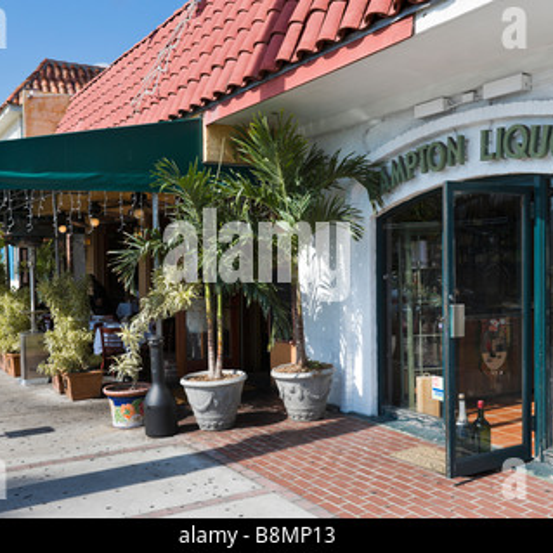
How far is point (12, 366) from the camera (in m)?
9.133
